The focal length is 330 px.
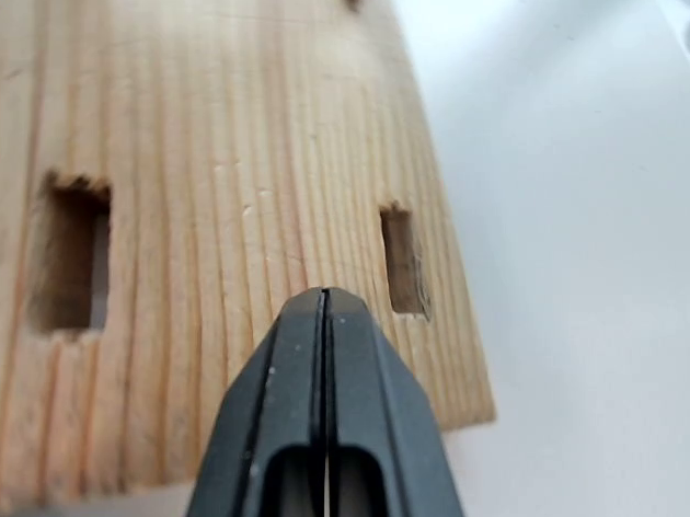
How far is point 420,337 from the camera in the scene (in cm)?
11.8

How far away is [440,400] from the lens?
0.111 meters

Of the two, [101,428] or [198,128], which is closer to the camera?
[101,428]

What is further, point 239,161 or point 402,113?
point 402,113

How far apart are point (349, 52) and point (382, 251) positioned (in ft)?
0.287

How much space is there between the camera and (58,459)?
0.239 feet

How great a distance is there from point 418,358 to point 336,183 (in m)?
0.069

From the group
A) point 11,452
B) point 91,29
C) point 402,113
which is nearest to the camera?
point 11,452

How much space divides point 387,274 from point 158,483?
89 mm

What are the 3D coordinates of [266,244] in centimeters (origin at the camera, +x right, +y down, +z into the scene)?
(-2.5, -0.4, 10.5)

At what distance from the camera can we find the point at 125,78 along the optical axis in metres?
0.101

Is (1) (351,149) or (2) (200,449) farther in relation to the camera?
(1) (351,149)

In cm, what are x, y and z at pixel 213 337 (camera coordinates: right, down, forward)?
(-3.6, 2.1, 8.8)

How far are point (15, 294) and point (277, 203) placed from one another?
2.83 inches

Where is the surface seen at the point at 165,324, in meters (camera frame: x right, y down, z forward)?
(-0.049, 0.018, 0.088)

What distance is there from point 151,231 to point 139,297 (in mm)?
19

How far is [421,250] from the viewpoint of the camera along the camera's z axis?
0.129 m

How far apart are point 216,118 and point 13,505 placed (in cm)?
11.4

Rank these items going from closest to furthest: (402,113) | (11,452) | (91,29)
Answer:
(11,452) < (91,29) < (402,113)

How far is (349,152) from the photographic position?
0.430 ft

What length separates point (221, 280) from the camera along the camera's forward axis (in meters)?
0.096

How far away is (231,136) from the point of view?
109 millimetres

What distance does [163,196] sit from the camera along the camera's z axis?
0.322ft
